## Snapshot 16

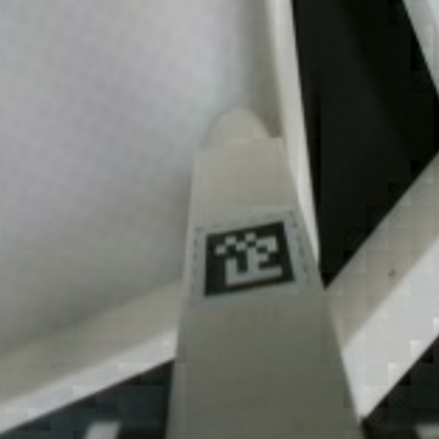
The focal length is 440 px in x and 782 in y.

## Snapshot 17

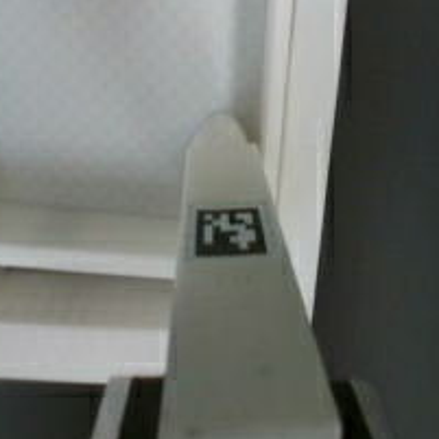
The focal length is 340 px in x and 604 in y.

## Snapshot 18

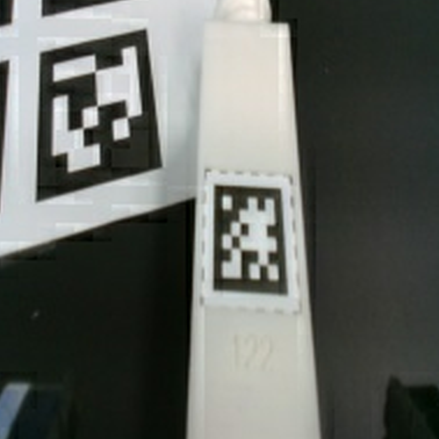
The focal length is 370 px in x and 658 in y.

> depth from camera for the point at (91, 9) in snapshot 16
Estimated at 143 millimeters.
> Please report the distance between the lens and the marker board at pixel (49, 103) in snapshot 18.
I'd estimate 156 millimeters.
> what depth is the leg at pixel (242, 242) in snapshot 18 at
That's 102 millimeters.
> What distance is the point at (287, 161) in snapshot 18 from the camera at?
Its depth is about 113 millimeters.
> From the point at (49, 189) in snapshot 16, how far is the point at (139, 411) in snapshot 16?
Somewhere around 80 millimeters.
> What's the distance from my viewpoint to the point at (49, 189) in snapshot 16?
It's 158 millimeters away.
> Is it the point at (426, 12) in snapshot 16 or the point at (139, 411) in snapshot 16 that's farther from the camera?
The point at (139, 411) in snapshot 16 lies farther out.
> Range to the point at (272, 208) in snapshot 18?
106 millimeters from the camera.
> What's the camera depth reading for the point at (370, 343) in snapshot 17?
It's about 222 millimeters away.
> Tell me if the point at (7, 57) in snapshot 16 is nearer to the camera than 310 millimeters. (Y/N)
Y
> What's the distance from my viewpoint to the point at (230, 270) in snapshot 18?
That's 99 millimeters.
